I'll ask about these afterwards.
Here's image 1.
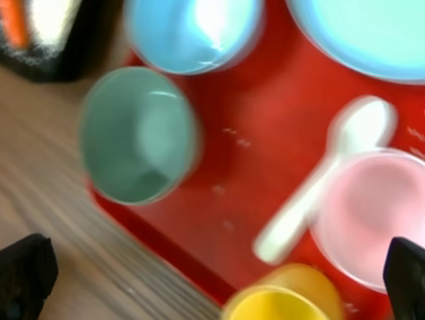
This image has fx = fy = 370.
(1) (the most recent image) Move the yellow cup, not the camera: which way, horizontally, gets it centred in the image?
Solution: left
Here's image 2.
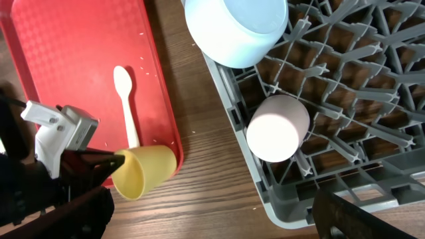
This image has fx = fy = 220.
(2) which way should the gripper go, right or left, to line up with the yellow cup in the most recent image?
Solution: left
